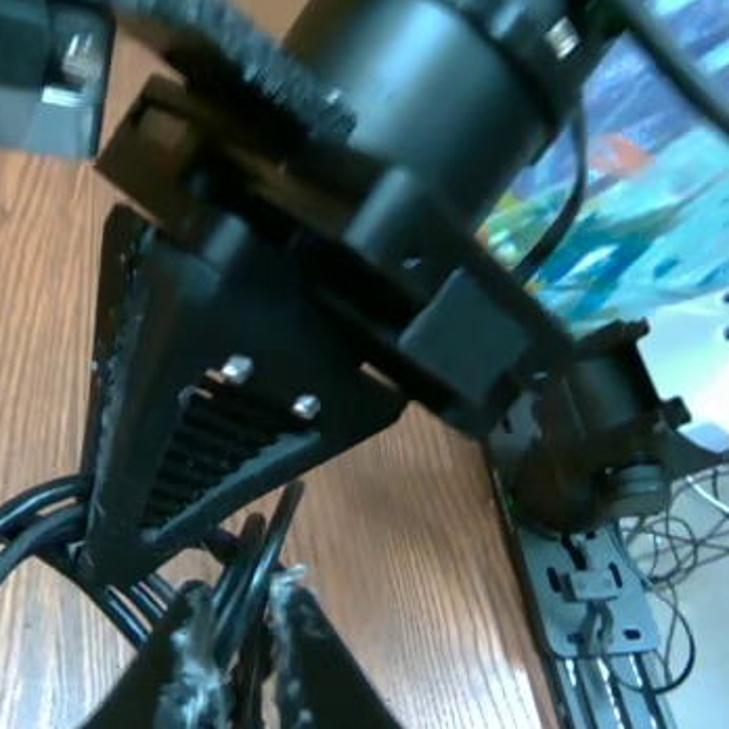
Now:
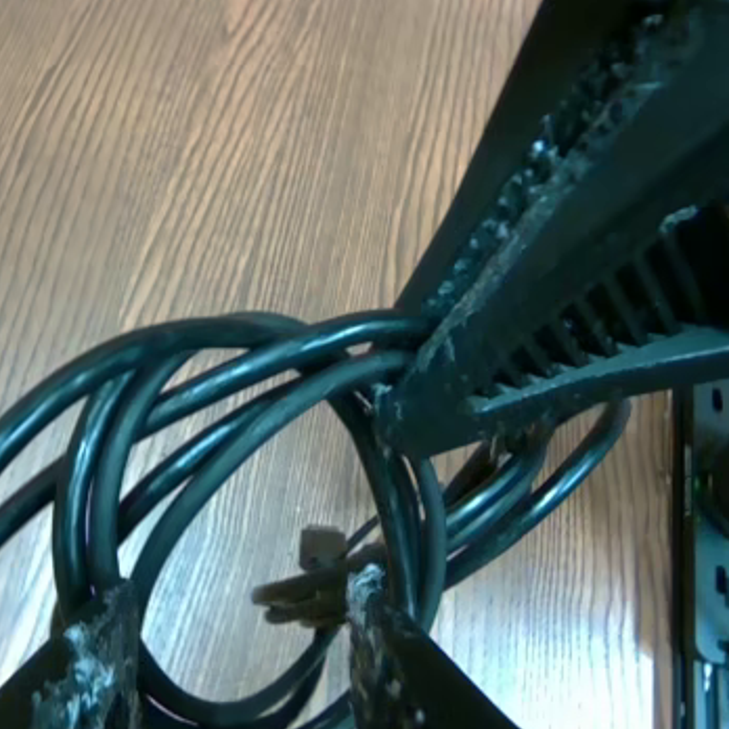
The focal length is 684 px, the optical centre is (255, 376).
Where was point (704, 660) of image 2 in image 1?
[563, 658]
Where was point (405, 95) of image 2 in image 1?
hidden
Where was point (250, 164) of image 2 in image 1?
[52, 325]
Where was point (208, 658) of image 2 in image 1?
out of view
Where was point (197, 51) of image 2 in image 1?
out of view
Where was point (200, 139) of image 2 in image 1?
out of view
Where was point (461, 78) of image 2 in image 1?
hidden
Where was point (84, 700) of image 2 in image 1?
on the gripper
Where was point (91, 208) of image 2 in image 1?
out of view
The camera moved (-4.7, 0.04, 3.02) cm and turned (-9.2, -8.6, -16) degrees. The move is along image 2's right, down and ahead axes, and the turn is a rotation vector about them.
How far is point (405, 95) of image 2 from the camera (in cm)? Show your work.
Match in image 1: hidden, so can't triangulate
Estimated depth ≈ 53.4 cm
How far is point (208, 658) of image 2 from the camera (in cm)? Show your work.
Match in image 1: out of view, so can't triangulate
Estimated depth ≈ 37.5 cm
